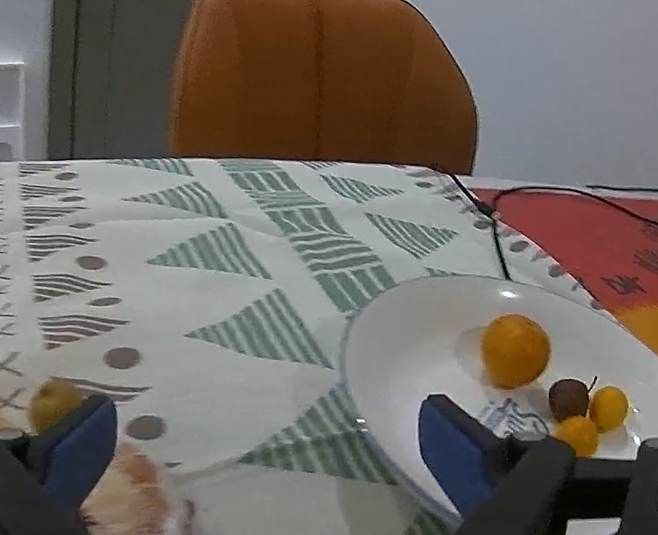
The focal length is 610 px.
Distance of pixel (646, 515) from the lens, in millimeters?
about 70 mm
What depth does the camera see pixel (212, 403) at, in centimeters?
about 28.6 cm
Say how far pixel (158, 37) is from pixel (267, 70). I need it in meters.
about 0.978 m
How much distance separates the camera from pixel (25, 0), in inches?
about 53.9 in
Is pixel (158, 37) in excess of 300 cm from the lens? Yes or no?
no
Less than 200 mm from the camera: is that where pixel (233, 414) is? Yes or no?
no
